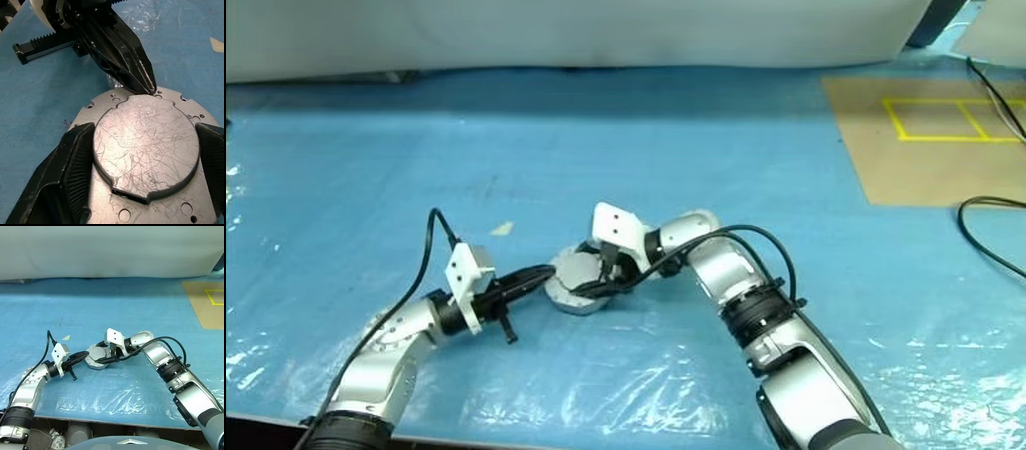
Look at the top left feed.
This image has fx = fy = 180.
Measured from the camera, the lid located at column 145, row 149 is 3 inches away.
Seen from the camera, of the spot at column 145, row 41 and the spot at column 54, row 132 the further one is the spot at column 145, row 41.
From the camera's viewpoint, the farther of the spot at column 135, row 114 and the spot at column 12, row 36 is the spot at column 12, row 36.
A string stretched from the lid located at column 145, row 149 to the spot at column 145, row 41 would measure 7 inches.
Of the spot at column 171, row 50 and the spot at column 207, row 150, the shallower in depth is the spot at column 207, row 150.
